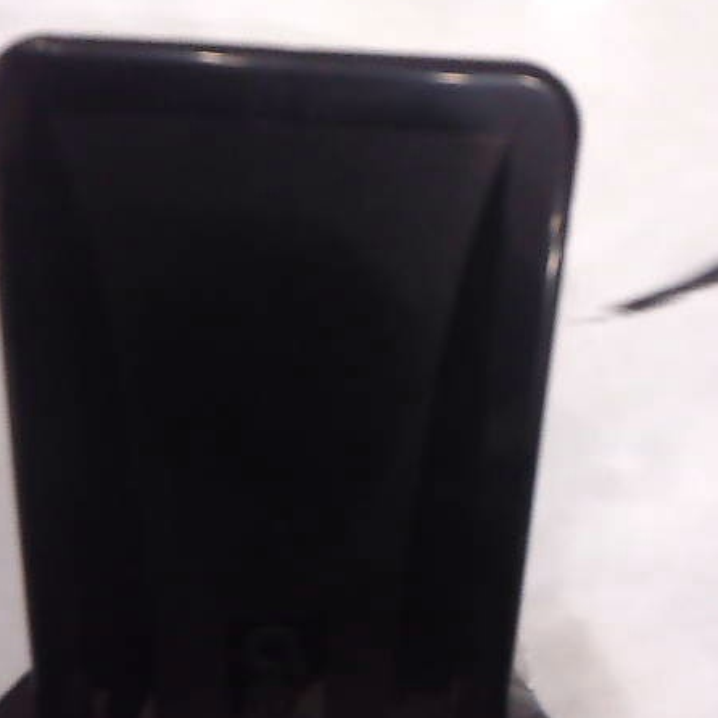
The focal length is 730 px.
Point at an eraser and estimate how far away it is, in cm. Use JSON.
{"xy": [280, 382], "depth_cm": 6.6}
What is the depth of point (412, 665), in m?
0.073
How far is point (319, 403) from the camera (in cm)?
6.7
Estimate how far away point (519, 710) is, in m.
0.077
